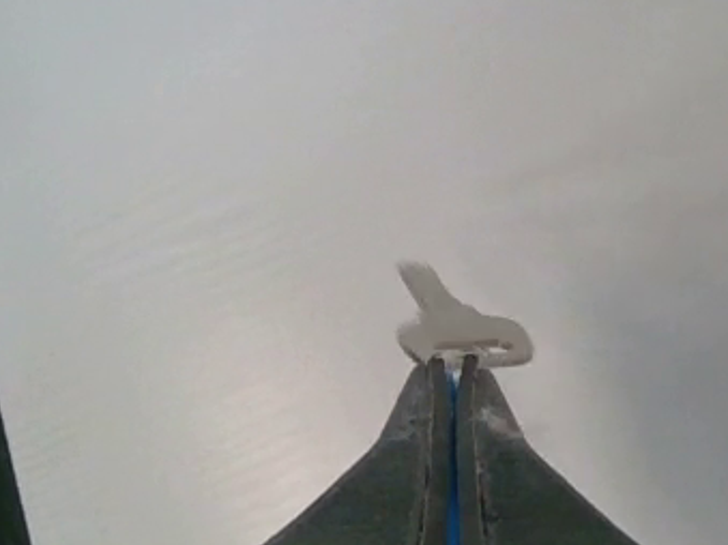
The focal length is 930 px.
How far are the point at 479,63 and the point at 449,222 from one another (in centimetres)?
4.3

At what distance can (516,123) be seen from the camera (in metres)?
0.234

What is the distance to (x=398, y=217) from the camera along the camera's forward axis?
241 millimetres

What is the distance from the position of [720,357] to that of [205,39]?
17.0 centimetres

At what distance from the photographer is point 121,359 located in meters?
0.264

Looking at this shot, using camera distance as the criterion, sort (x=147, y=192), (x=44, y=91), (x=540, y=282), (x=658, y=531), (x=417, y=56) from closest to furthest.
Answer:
(x=658, y=531), (x=540, y=282), (x=417, y=56), (x=147, y=192), (x=44, y=91)

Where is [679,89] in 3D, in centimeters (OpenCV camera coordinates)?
(7.7, -4.5, 22.0)

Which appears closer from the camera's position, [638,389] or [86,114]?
[638,389]

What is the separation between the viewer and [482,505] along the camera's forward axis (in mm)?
88

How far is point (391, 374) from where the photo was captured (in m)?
0.233

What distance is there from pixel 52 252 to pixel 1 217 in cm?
2.3

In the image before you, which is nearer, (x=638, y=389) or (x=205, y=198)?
(x=638, y=389)

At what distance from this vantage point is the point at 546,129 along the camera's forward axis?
23.1 cm

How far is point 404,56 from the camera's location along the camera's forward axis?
0.822 ft

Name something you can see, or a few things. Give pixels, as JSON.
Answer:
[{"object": "blue key", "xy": [467, 335]}]

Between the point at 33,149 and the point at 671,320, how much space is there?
0.195m

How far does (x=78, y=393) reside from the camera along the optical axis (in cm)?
26.7

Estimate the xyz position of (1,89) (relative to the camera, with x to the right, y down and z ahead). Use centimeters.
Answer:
(-11.2, -5.7, 30.2)
